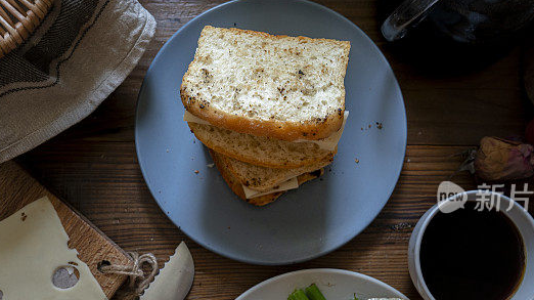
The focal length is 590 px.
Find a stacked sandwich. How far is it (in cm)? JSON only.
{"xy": [267, 108], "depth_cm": 42.7}
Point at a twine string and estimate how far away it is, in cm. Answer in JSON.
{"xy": [135, 272], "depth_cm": 47.1}
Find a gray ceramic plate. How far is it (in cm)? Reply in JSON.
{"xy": [295, 209], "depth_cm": 47.2}
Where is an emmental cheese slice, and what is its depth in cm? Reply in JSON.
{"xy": [20, 295], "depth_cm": 46.5}
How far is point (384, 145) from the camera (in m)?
0.47
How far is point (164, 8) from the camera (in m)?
0.49
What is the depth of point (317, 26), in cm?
47.7
